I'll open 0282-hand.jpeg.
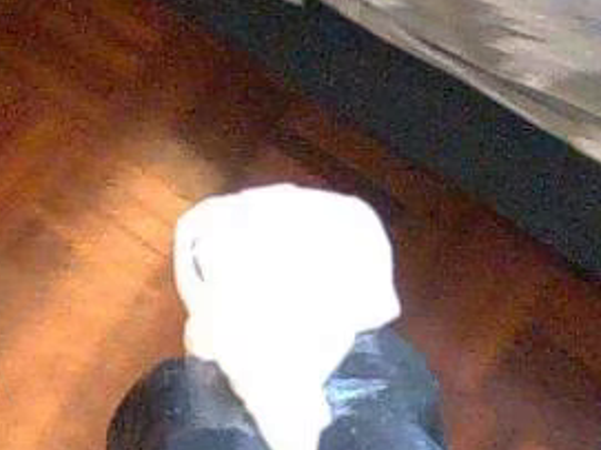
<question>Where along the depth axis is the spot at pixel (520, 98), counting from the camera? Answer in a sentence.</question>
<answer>Looking through the camera, the spot at pixel (520, 98) is about 54.3 centimeters away.</answer>
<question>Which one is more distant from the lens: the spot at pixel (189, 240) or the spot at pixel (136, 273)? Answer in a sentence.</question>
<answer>Of the spot at pixel (189, 240) and the spot at pixel (136, 273), the more distant from the viewpoint is the spot at pixel (136, 273).</answer>
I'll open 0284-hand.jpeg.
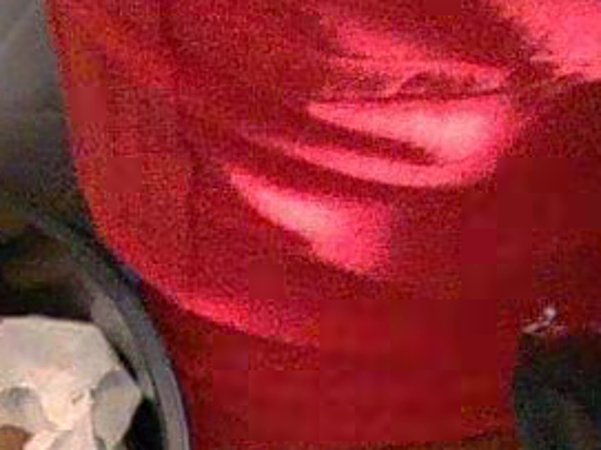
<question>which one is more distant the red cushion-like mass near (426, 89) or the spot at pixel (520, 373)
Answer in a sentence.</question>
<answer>Of the red cushion-like mass near (426, 89) and the spot at pixel (520, 373), the one with the larger depth is the red cushion-like mass near (426, 89).</answer>
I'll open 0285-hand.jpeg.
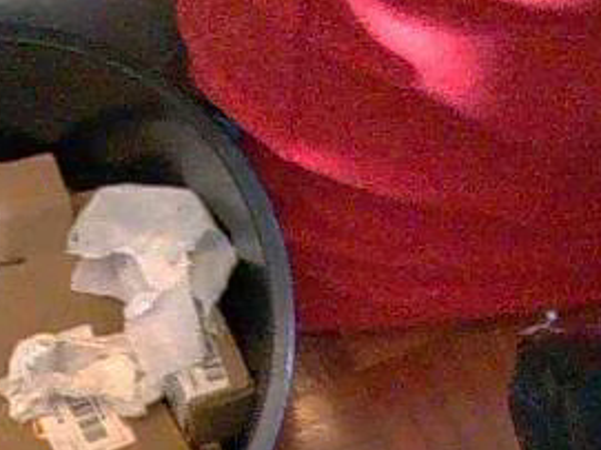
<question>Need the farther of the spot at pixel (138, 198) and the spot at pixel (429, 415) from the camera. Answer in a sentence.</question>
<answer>Depth comparison of the spot at pixel (138, 198) and the spot at pixel (429, 415): the farther is the spot at pixel (429, 415).</answer>
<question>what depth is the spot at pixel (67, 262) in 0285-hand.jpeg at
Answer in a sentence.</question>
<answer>The estimated depth of the spot at pixel (67, 262) in 0285-hand.jpeg from the camera is 52.9 centimeters.</answer>
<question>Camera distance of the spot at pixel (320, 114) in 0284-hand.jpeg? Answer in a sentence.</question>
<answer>Seen from the camera, the spot at pixel (320, 114) in 0284-hand.jpeg lies at a depth of 26.4 centimeters.</answer>
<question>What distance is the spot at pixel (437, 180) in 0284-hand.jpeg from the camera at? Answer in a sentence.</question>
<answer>The spot at pixel (437, 180) in 0284-hand.jpeg is at a depth of 31.3 centimeters.</answer>
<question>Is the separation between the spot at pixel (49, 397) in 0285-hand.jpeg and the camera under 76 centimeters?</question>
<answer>yes</answer>
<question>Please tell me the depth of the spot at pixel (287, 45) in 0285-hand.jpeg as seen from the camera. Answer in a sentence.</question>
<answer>Along the camera's viewing axis, the spot at pixel (287, 45) in 0285-hand.jpeg is 34.6 centimeters out.</answer>
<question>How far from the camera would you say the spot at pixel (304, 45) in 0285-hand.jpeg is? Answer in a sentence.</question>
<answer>The z-distance from the camera to the spot at pixel (304, 45) in 0285-hand.jpeg is 34.1 centimeters.</answer>
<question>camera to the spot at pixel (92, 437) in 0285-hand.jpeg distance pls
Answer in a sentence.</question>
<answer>The z-distance from the camera to the spot at pixel (92, 437) in 0285-hand.jpeg is 50.5 centimeters.</answer>
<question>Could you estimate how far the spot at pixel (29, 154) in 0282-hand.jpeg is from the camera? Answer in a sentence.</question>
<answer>The distance between the lens and the spot at pixel (29, 154) in 0282-hand.jpeg is 75.9 centimeters.</answer>
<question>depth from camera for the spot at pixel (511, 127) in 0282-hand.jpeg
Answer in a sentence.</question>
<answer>The camera depth at the spot at pixel (511, 127) in 0282-hand.jpeg is 57.7 centimeters.</answer>
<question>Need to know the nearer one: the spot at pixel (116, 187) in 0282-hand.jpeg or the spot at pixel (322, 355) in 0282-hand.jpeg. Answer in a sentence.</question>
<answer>When the spot at pixel (116, 187) in 0282-hand.jpeg and the spot at pixel (322, 355) in 0282-hand.jpeg are compared by distance to the camera, the closer is the spot at pixel (322, 355) in 0282-hand.jpeg.</answer>
